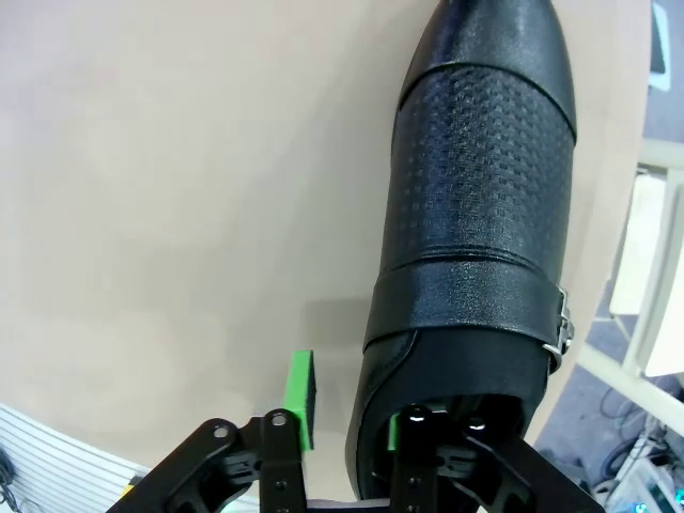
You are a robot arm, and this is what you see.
The Euclidean distance from the spot at (x=535, y=146) to the glossy black leather slip-on shoe at pixel (x=476, y=235) measures 4.3 cm.
Looking at the spot at (x=546, y=258) and the spot at (x=175, y=286), what sits nearer the lens is the spot at (x=546, y=258).
Between the spot at (x=444, y=206) and the spot at (x=231, y=405), the one that comes first in depth is the spot at (x=444, y=206).
Of the glossy black leather slip-on shoe at pixel (x=476, y=235) and the spot at (x=153, y=119), the camera is farther from the spot at (x=153, y=119).
From where the picture was taken, the spot at (x=84, y=421) is about 24.7 cm away.
The spot at (x=535, y=146) lies at roughly 12.2 cm from the camera.
